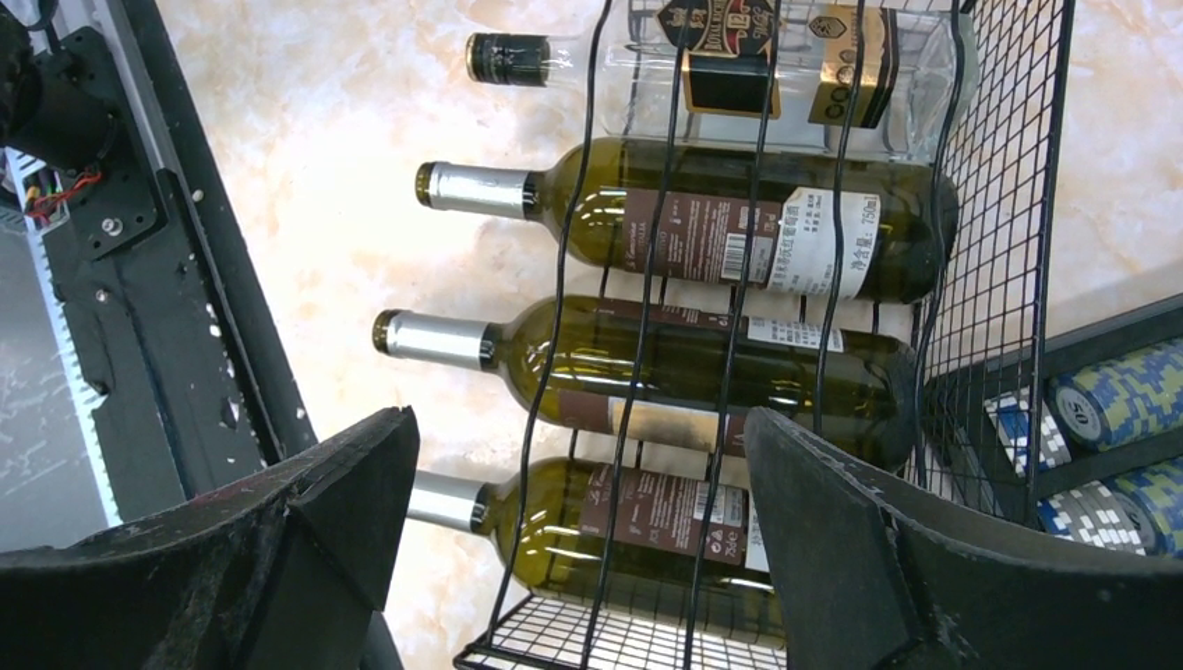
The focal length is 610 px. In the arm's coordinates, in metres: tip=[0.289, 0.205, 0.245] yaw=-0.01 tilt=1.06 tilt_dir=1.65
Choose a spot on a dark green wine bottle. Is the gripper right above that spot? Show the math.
Dark green wine bottle: at (470, 505)
Spot straight below the gripper: (631, 437)
Gap right in the image ≈ -0.088 m
Gap up in the image ≈ -0.036 m
Image right, in the arm's axes = (cos(yaw), sin(yaw)) = (cos(-0.01), sin(-0.01)) = (1.000, -0.010)
Image up, in the arm's axes = (-sin(yaw), cos(yaw)) = (0.010, 1.000)
Move = gap right * image right + gap up * image up = -0.088 * (1.000, -0.010) + (-0.036) * (0.010, 1.000) = (-0.088, -0.035) m
Goal = tip + move = (0.289, 0.205) + (-0.088, -0.035) = (0.201, 0.170) m
Length of the move = sqrt((-0.088)^2 + (-0.035)^2) = 0.095 m
Lined up (within 0.02 m)? 0.095 >= 0.02, so no
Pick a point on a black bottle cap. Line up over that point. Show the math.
Black bottle cap: at (507, 56)
Spot straight below the gripper: (631, 437)
Gap right in the image ≈ -0.072 m
Gap up in the image ≈ 0.226 m
Image right, in the arm's axes = (cos(yaw), sin(yaw)) = (cos(-0.01), sin(-0.01)) = (1.000, -0.010)
Image up, in the arm's axes = (-sin(yaw), cos(yaw)) = (0.010, 1.000)
Move = gap right * image right + gap up * image up = -0.072 * (1.000, -0.010) + 0.226 * (0.010, 1.000) = (-0.070, 0.227) m
Goal = tip + move = (0.289, 0.205) + (-0.070, 0.227) = (0.219, 0.432) m
Length of the move = sqrt((-0.070)^2 + 0.227^2) = 0.238 m
Already lined up (within 0.02 m)? 0.238 >= 0.02, so no
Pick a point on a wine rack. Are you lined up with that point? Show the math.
Wine rack: at (980, 317)
Spot straight below the gripper: (631, 437)
Gap right in the image ≈ 0.200 m
Gap up in the image ≈ 0.070 m
Image right, in the arm's axes = (cos(yaw), sin(yaw)) = (cos(-0.01), sin(-0.01)) = (1.000, -0.010)
Image up, in the arm's axes = (-sin(yaw), cos(yaw)) = (0.010, 1.000)
Move = gap right * image right + gap up * image up = 0.200 * (1.000, -0.010) + 0.070 * (0.010, 1.000) = (0.201, 0.068) m
Goal = tip + move = (0.289, 0.205) + (0.201, 0.068) = (0.490, 0.273) m
Length of the move = sqrt(0.201^2 + 0.068^2) = 0.212 m
Lined up (within 0.02 m)? 0.212 >= 0.02, so no
